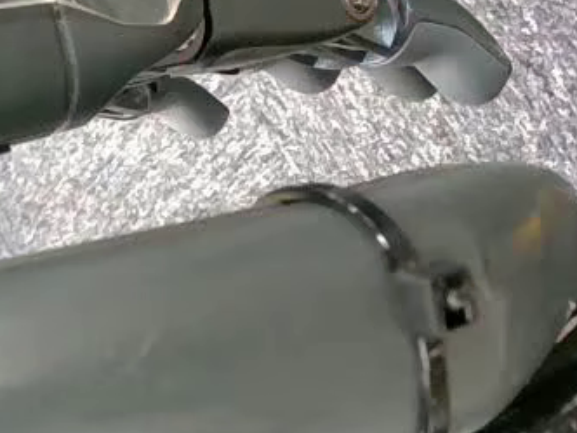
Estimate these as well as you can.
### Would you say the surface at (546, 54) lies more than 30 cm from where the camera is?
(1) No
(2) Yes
2

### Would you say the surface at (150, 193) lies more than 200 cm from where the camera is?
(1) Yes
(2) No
2

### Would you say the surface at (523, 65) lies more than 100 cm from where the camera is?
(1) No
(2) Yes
1

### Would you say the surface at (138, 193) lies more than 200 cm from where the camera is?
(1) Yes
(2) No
2

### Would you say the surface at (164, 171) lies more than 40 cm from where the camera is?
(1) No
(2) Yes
2

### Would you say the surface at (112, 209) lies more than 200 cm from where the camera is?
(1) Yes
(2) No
2

